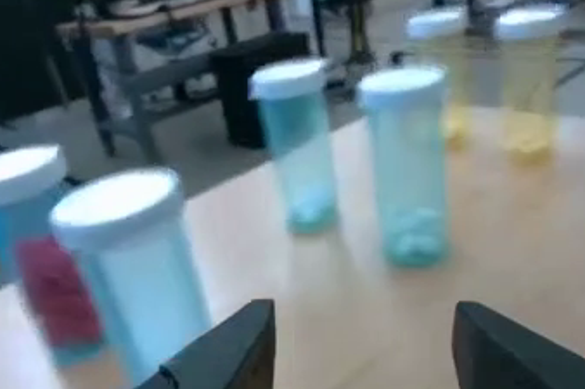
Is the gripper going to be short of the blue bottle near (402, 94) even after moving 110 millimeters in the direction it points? No
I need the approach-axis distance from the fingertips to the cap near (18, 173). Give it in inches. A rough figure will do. 2 inches
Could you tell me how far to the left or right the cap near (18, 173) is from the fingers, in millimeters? Left by 92 millimeters
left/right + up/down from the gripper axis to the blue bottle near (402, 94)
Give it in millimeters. Right by 13 millimeters and up by 37 millimeters
